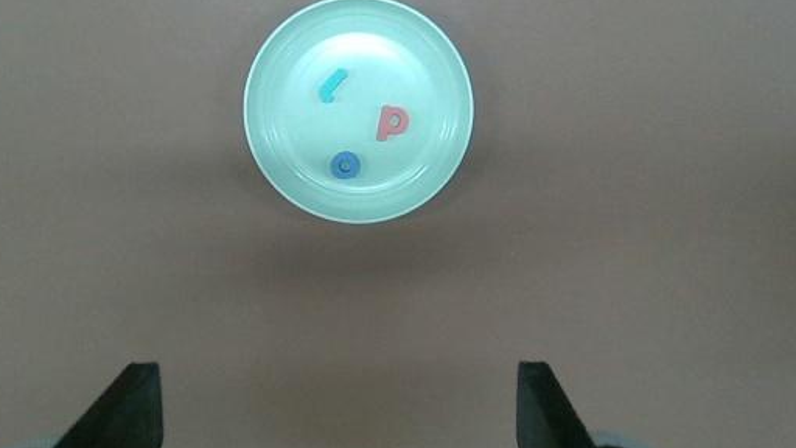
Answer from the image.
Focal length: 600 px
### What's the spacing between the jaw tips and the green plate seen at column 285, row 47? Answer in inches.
Approx. 15.3 in.

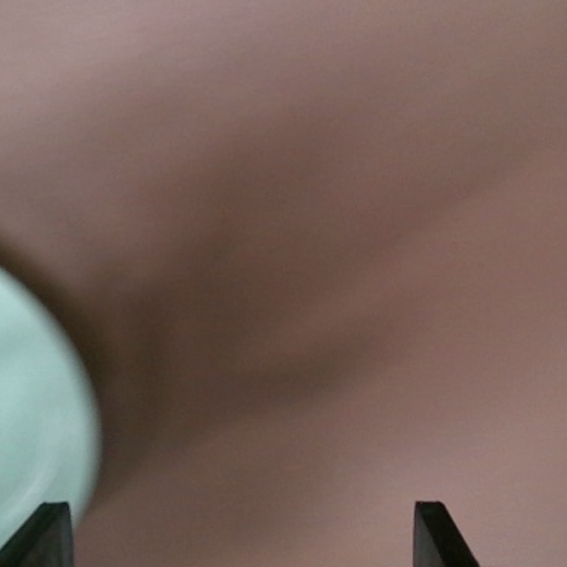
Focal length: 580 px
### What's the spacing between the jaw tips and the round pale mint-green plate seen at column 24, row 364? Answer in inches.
Approx. 5.0 in.

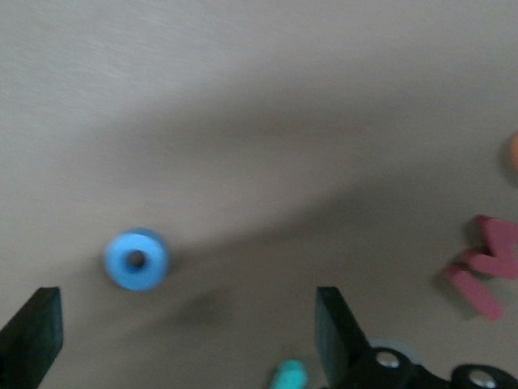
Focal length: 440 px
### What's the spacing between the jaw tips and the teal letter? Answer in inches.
Approx. 2.7 in.

